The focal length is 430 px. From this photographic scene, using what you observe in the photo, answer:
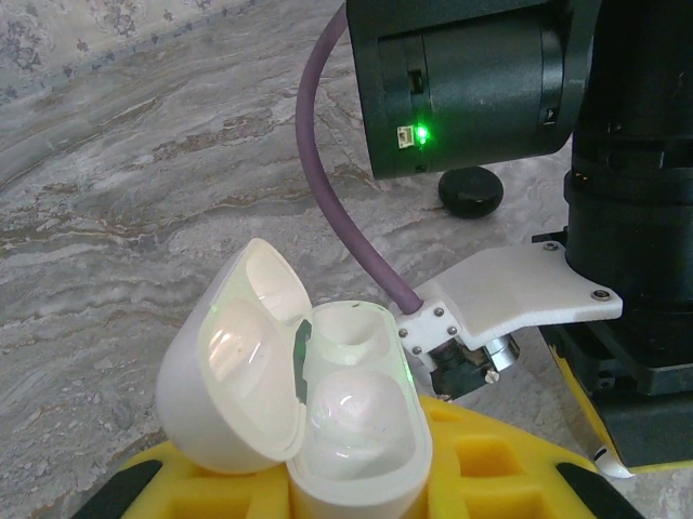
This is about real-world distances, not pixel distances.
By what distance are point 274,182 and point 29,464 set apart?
0.788 feet

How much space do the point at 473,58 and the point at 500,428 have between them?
89 mm

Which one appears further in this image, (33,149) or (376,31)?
(33,149)

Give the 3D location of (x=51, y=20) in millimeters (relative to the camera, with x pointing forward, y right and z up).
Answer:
(447, -312, 255)

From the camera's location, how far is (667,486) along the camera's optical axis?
0.21 metres

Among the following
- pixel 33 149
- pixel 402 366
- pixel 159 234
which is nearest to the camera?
pixel 402 366

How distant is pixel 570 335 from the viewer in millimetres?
151

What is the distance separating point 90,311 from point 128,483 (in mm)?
248

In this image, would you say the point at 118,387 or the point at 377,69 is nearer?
the point at 377,69

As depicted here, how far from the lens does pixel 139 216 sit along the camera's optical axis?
1.067ft

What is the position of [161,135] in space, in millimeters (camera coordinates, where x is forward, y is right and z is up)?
(393, -170, 115)

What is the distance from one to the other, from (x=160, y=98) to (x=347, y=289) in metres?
0.31

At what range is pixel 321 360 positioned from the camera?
7.4cm

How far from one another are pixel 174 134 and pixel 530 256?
345 mm

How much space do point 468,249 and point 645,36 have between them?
0.20 metres

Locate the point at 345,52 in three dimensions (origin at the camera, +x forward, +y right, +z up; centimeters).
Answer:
(50.4, 0.2, 24.7)

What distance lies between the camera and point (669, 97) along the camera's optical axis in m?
0.11

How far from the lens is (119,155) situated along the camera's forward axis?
37.4 cm

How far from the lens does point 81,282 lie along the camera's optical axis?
0.933ft

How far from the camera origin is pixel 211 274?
0.950 ft

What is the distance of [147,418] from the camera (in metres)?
0.23

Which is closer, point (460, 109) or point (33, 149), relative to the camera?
point (460, 109)

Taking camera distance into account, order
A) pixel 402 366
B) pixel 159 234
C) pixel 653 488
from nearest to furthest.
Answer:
pixel 402 366 → pixel 653 488 → pixel 159 234
